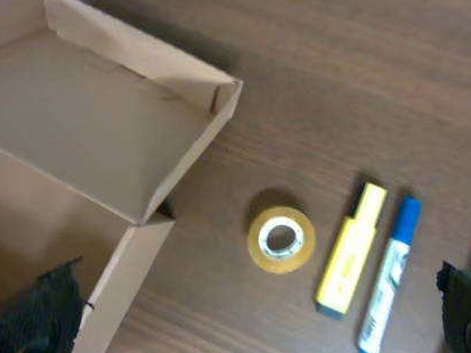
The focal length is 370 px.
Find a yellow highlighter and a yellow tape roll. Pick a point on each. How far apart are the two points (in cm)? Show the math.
Yellow highlighter: pixel (356, 236), depth ≈ 31.1 cm
Yellow tape roll: pixel (283, 260), depth ≈ 30.6 cm
Difference across the image ≈ 6.4 cm
Depth difference = 31.1 - 30.6 = 0.5 cm
Total distance = √(difference across the image² + depth difference²) = √(6.4² + 0.5²) = 6.4 cm
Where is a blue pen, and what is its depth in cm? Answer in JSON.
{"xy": [399, 243], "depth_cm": 31.1}
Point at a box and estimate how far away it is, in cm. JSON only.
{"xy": [65, 114], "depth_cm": 27.5}
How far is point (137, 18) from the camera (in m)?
0.357
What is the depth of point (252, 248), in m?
0.308
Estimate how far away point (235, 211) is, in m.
0.331
